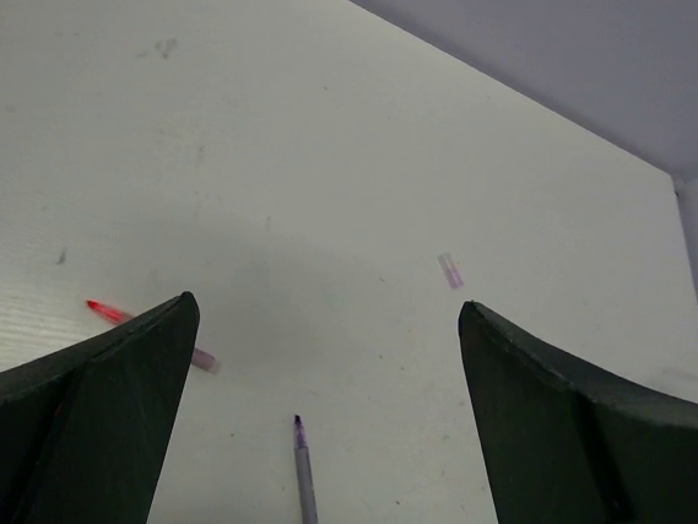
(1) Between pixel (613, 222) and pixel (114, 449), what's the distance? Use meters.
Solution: 0.773 m
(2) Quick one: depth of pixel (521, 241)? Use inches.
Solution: 23.7 in
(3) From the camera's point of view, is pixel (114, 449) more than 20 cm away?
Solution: No
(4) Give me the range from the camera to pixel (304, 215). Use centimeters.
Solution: 45.7 cm
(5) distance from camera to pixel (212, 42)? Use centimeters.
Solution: 45.9 cm
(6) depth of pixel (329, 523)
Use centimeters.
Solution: 39.0 cm
